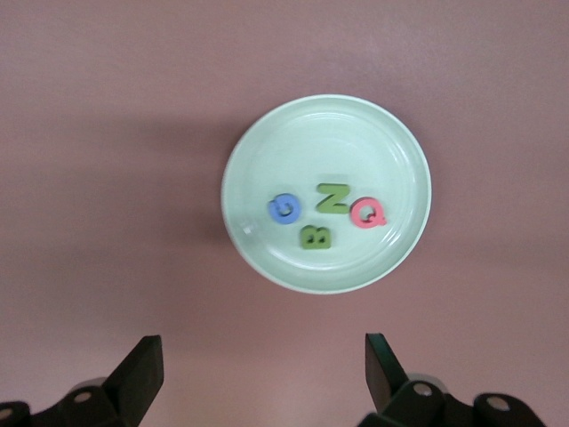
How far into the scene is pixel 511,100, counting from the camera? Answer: It's about 12.3 in away.
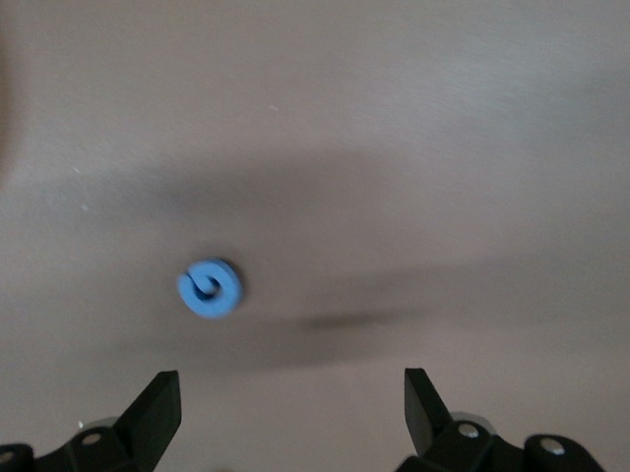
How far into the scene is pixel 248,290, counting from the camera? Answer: It's about 8.5 in away.
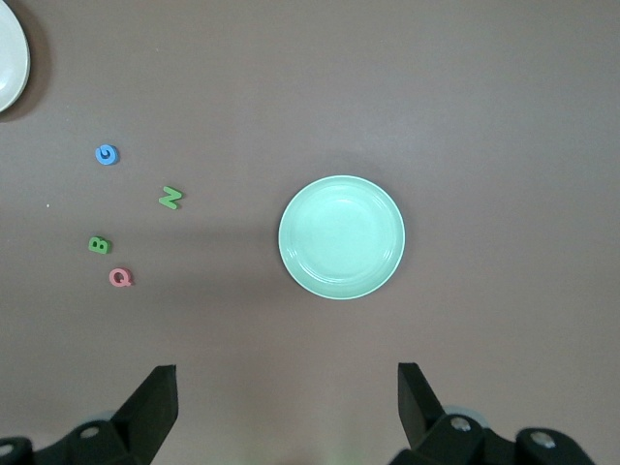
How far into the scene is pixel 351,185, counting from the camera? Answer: It's about 23.2 in away.
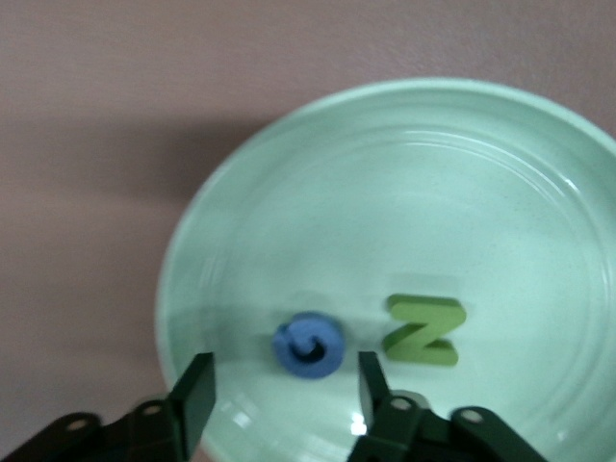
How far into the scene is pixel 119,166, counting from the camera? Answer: It's about 6.2 in away.
